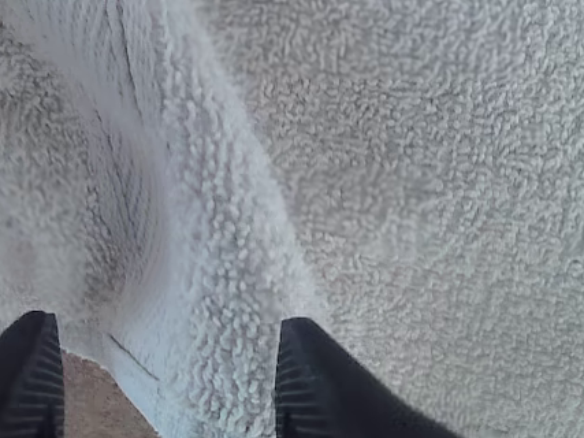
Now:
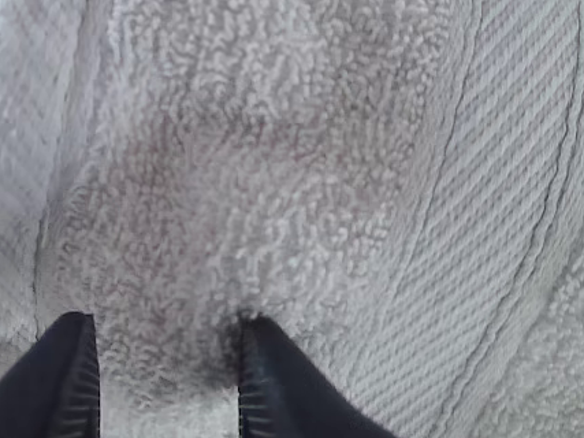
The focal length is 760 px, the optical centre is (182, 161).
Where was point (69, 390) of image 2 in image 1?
on the gripper
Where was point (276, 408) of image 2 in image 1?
on the gripper
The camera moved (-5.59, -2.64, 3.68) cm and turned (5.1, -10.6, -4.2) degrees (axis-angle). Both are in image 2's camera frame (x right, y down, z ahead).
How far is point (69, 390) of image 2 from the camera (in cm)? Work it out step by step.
Match in image 1: it moves with the camera, so can't triangulate
Estimated depth ~ 7.4 cm
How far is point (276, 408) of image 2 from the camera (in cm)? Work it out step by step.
Match in image 1: it moves with the camera, so can't triangulate
Estimated depth ~ 6.7 cm
